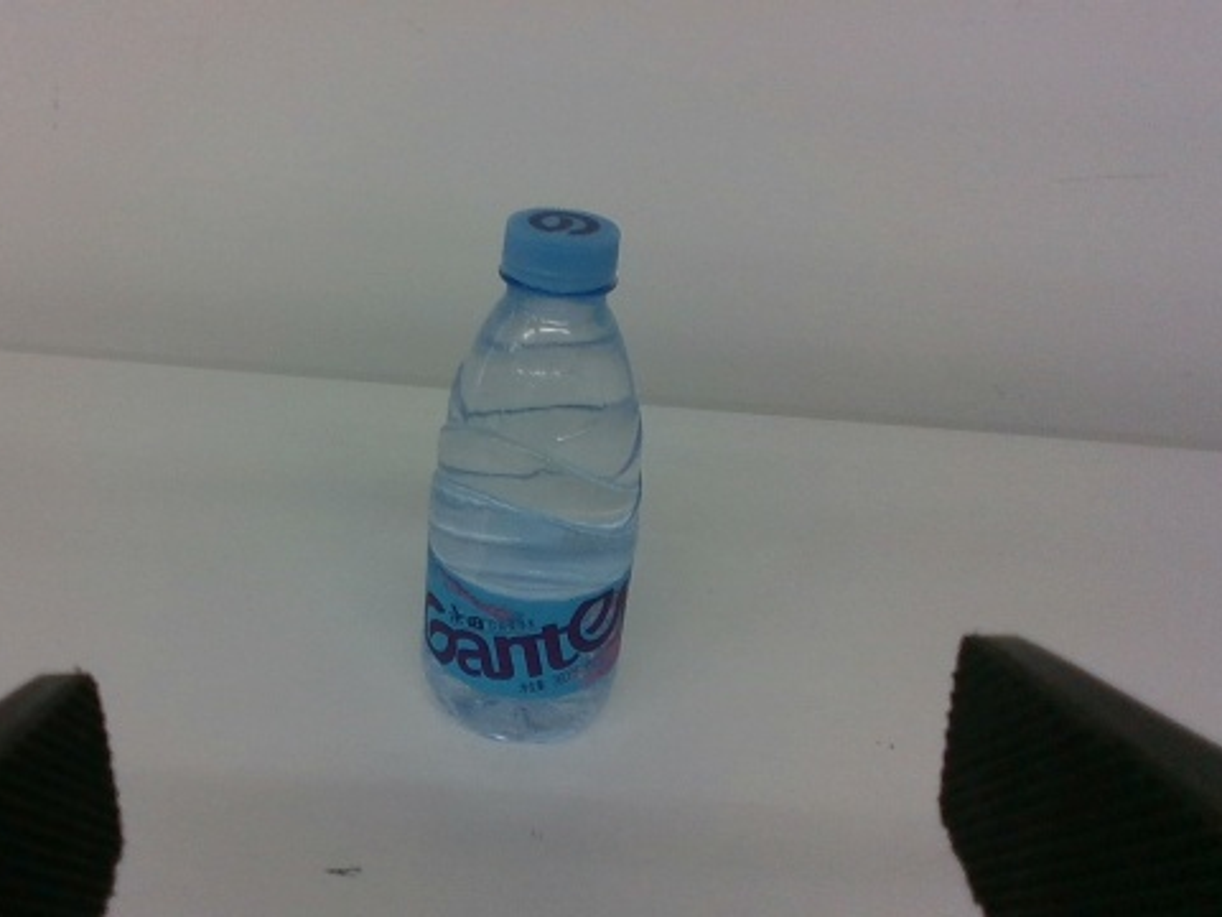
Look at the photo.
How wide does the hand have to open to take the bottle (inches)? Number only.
2.4
